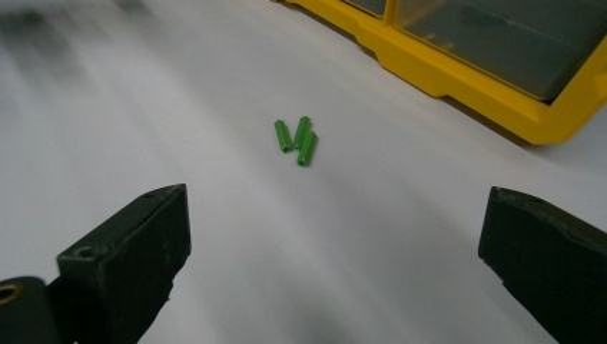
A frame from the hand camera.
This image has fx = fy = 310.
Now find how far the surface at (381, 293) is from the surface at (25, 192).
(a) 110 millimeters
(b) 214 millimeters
b

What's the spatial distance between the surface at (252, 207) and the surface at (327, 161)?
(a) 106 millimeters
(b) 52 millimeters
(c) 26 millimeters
b

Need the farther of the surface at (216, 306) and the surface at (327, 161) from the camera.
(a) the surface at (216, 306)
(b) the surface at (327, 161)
b

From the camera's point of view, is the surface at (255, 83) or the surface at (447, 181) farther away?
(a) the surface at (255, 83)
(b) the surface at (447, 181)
a

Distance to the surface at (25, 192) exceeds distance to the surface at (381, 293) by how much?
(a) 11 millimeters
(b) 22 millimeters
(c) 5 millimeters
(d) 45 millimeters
d

